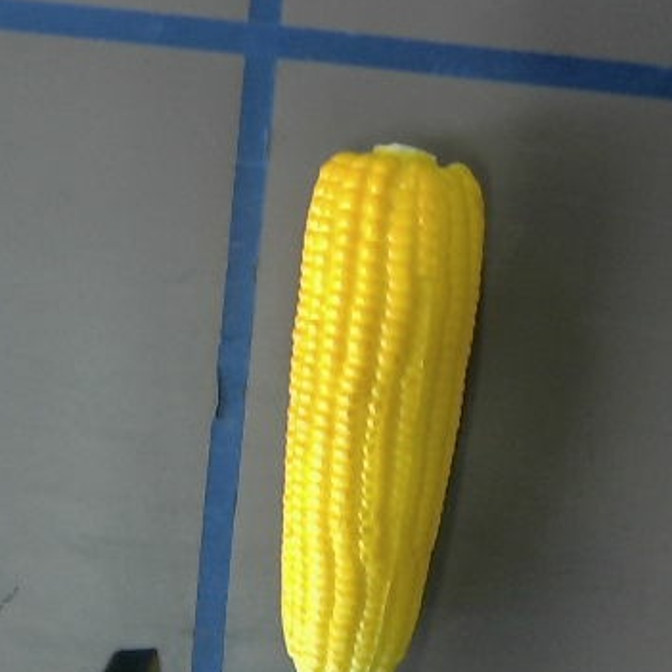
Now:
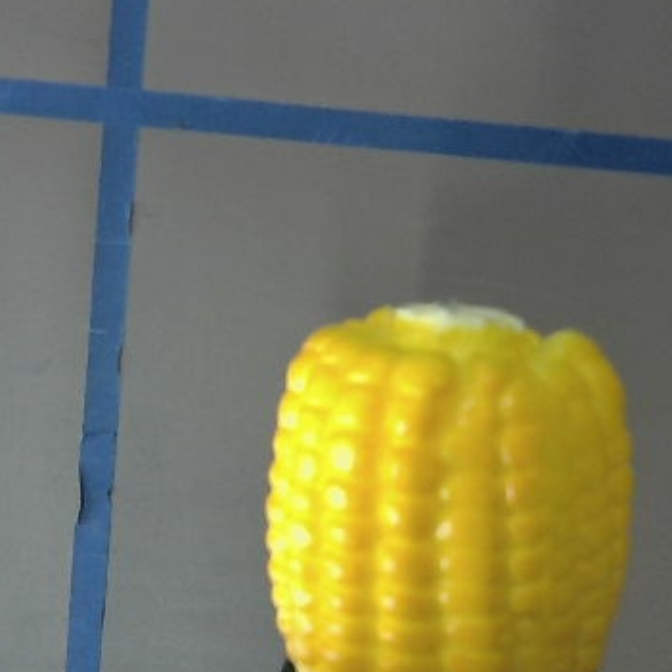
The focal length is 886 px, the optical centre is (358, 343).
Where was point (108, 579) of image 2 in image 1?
[240, 470]
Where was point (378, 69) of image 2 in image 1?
[494, 8]
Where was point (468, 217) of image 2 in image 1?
[572, 142]
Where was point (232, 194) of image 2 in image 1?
[360, 120]
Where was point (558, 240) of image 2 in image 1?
[652, 163]
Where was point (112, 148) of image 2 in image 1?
[252, 78]
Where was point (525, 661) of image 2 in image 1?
moved
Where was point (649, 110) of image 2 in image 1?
out of view
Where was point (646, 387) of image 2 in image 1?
out of view
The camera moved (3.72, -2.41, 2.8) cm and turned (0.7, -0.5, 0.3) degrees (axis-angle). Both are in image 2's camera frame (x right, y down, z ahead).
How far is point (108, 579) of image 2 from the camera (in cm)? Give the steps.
Match in image 1: (240, 470)
Lens distortion: small
Corrected for the turn = (240, 470) rotated by (-0.7, 0.5, -0.3) degrees = (248, 482)
Parallax in x = 248 - 108 = 140 px
Pixels from centre = 248 - 358 = -110 px
Depth = (focal length * move right - pixels from centre * move ahead) / parallax = (886 * 3.72 - (-110) * 2.8) / 140 = (3295.92 - (-308)) / 140 = 3603.92 / 140 = 25.7 cm
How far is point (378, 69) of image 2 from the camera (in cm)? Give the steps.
Match in image 1: (494, 8)
Lens distortion: small
Corrected for the turn = (494, 8) rotated by (-0.7, 0.5, -0.3) degrees = (500, 19)
Parallax in x = 500 - 378 = 122 px
Pixels from centre = 500 - 358 = 142 px
Depth = (focal length * move right - pixels from centre * move ahead) / parallax = (886 * 3.72 - 142 * 2.8) / 122 = (3295.92 - 397.6) / 122 = 2898.32 / 122 = 23.8 cm
